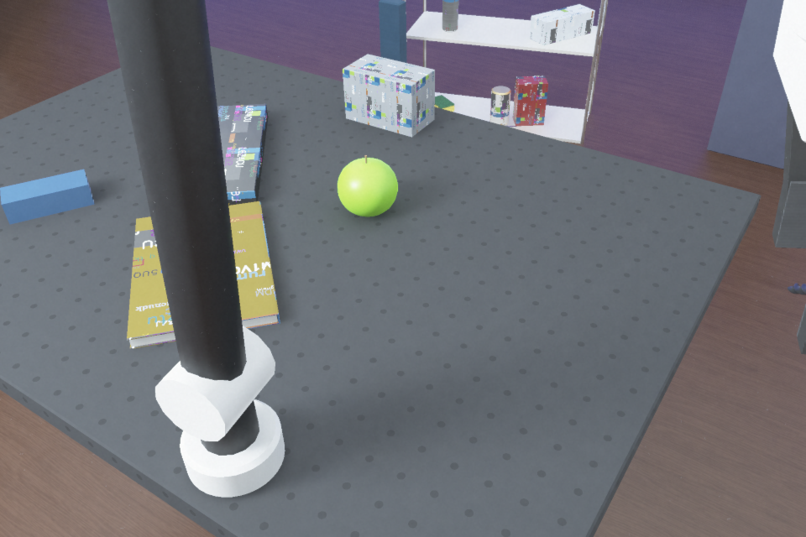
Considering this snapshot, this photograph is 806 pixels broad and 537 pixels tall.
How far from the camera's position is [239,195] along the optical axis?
924mm

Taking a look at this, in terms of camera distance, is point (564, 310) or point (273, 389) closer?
point (273, 389)

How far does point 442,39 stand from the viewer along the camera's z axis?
238.5cm

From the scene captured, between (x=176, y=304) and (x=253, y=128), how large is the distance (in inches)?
24.17

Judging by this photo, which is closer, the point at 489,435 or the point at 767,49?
the point at 489,435

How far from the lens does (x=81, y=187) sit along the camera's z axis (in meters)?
0.93

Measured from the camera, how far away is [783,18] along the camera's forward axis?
0.893 ft

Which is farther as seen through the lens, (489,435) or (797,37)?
(489,435)

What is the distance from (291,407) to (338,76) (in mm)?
2431

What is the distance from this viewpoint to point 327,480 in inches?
23.95

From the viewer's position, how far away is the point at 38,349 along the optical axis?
0.74 metres

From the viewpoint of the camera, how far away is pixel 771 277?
1.89m

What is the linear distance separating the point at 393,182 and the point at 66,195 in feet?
1.36

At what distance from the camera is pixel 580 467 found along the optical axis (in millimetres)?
614

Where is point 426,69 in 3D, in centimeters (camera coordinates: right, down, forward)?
(3.4, -29.2, 107.0)

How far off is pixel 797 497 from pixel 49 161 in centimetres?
141.4

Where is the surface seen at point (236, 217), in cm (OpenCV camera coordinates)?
(-20.4, -6.2, 89.4)
